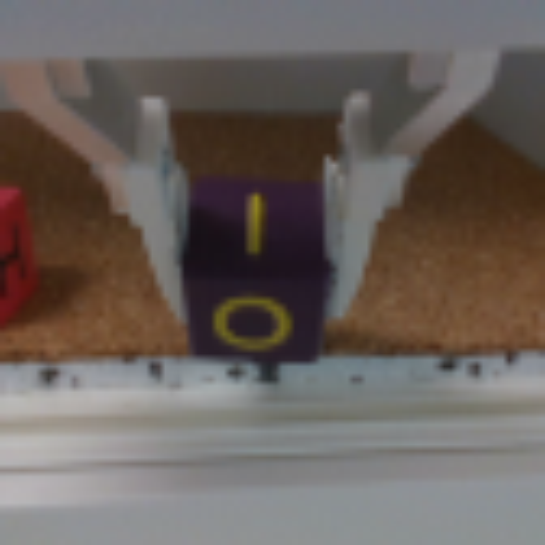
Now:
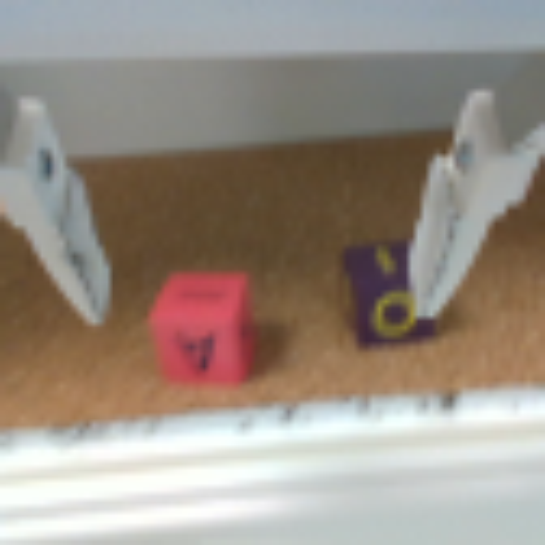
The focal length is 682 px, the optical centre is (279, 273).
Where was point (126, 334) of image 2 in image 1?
out of view
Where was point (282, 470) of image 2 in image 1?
[13, 445]
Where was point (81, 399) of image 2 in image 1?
out of view
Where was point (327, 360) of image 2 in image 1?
[122, 313]
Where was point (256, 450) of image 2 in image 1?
out of view
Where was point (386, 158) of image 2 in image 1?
[273, 134]
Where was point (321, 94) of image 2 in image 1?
[210, 59]
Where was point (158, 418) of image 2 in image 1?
out of view
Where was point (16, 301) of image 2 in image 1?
out of view
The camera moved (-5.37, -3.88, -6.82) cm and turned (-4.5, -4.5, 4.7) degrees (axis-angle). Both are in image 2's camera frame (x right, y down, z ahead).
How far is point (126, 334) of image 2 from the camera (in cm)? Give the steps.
In image 1: out of view, so can't triangulate
Depth by eye ≈ 31.9 cm
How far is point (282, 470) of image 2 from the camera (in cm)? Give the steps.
In image 1: (13, 445)
Lens distortion: small
With the camera's turn undone = (13, 445) rotated by (4.5, 4.5, -4.7) degrees = (89, 403)
Parallax in x = 89 - 282 = -193 px
Pixels from centre = 89 - 279 = -190 px
Depth = (focal length * move right - pixels from centre * move ahead) / parallax = (682 * (-5.37) - (-190) * (-6.82)) / (-193) = (-3662.34 - 1295.8) / (-193) = -4958.14 / (-193) = 25.7 cm
